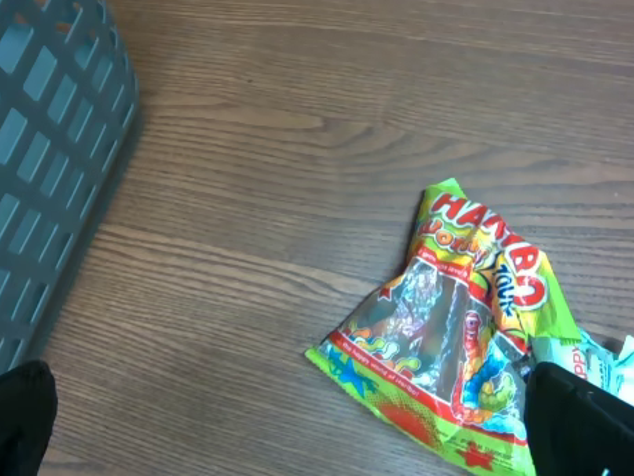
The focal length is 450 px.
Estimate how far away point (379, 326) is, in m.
0.28
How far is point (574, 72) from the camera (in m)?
0.35
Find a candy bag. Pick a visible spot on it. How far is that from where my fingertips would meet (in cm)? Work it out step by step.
Where the fingertips would meet: at (280, 387), depth ≈ 9.5 cm
Candy bag: at (456, 345), depth ≈ 26.5 cm
Forward = object depth - fingertip depth = 26.5 - 9.5 = 17.0 cm
Right of the fingertips ≈ 10.3 cm
Down from the fingertips ≈ 3.5 cm
Distance = √(forward² + right² + down²) = √(17.0² + 10.3² + 3.5²) = 20.2 cm
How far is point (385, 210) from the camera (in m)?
0.33
